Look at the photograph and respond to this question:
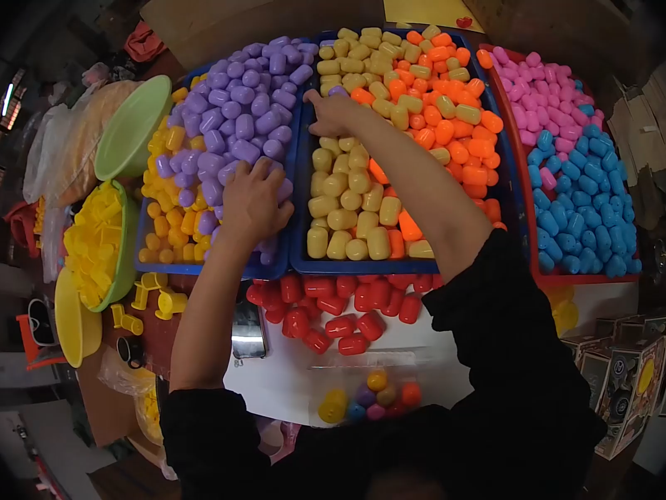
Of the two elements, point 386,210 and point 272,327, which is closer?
point 386,210

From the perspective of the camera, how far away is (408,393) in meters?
0.339

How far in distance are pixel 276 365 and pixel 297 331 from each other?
0.107 meters

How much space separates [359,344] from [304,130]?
368 mm

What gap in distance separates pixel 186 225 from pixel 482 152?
0.552m

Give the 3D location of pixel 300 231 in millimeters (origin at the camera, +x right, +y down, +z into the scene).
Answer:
(-48, -28, 375)

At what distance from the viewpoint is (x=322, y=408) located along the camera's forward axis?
0.345 metres

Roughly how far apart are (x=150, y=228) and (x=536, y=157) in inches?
32.14

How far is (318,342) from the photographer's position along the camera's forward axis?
0.403 metres

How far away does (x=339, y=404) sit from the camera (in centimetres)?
34.6

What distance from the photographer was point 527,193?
1.054 feet

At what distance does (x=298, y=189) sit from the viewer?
1.257 ft

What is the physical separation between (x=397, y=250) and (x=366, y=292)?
0.083m

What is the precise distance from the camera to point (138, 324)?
489 millimetres

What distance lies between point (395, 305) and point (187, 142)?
468 mm

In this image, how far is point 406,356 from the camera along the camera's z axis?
388 mm

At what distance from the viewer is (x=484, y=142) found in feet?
1.095

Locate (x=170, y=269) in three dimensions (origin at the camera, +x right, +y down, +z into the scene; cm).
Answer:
(-30.9, 3.7, 41.5)

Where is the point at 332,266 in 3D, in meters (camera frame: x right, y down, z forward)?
(-0.001, 0.024, 0.367)
